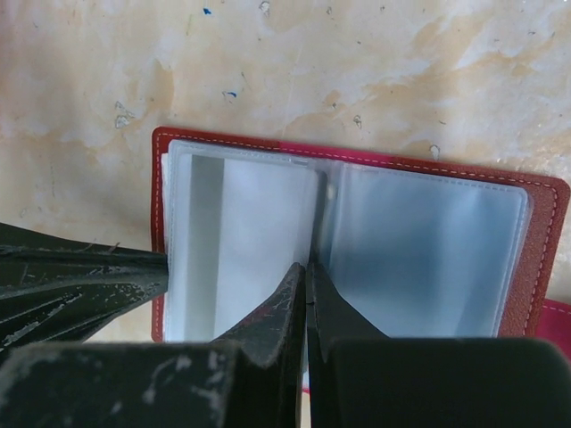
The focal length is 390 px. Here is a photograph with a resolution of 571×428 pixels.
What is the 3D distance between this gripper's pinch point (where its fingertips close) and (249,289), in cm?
2.8

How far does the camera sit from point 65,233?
8.26 inches

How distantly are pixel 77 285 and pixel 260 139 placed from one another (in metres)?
0.086

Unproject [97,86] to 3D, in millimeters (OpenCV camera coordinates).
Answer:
(-86, -59, 186)

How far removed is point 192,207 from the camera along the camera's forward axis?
162 mm

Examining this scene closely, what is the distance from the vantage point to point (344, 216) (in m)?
0.143

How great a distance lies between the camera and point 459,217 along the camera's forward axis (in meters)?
0.127

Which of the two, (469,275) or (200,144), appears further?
(200,144)

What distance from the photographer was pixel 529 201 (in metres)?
0.120

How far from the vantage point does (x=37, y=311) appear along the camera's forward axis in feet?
0.466

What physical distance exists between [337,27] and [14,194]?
19.2cm

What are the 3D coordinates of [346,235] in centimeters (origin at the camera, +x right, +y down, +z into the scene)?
(2.3, 0.8, 14.4)

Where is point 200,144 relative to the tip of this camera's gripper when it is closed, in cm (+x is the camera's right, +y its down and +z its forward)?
(-4.4, -5.0, 1.3)

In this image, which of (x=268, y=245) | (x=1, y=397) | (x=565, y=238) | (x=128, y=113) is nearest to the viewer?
(x=1, y=397)

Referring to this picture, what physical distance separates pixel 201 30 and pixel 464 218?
12.6 centimetres

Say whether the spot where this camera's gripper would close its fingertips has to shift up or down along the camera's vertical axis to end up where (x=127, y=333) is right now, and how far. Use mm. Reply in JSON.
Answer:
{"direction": "down", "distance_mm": 39}

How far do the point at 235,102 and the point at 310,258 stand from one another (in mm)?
70

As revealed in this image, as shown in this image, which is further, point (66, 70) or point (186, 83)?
point (66, 70)

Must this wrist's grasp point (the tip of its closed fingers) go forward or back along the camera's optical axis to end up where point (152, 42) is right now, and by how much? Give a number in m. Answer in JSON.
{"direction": "forward", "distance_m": 0.022}

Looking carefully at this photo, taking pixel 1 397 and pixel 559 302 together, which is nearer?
pixel 1 397

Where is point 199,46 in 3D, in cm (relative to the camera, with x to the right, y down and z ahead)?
(-3.5, -6.9, 16.2)

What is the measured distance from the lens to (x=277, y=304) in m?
0.100

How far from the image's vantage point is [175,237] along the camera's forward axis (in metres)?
0.167

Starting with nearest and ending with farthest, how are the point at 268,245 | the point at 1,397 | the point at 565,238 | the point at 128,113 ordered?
the point at 1,397
the point at 565,238
the point at 268,245
the point at 128,113

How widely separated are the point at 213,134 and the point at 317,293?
0.294 feet

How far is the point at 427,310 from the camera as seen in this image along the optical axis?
0.445ft

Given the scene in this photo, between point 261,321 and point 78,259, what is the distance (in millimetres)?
88
